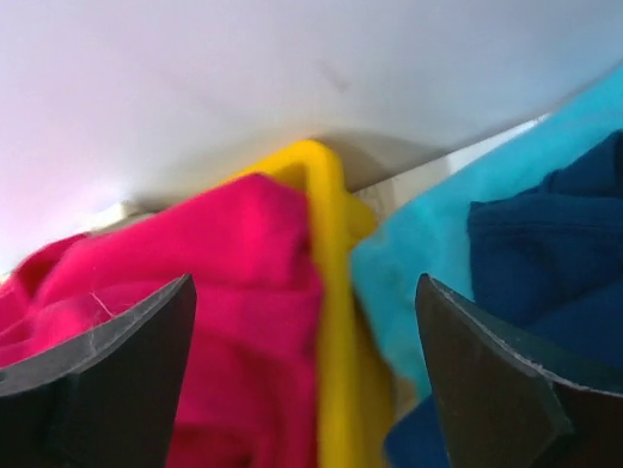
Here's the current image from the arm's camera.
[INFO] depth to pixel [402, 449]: 7 inches
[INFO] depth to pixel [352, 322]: 7 inches
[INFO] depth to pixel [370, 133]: 9 inches
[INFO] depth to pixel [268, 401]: 7 inches
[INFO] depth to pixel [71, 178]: 10 inches
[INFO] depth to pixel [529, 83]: 8 inches
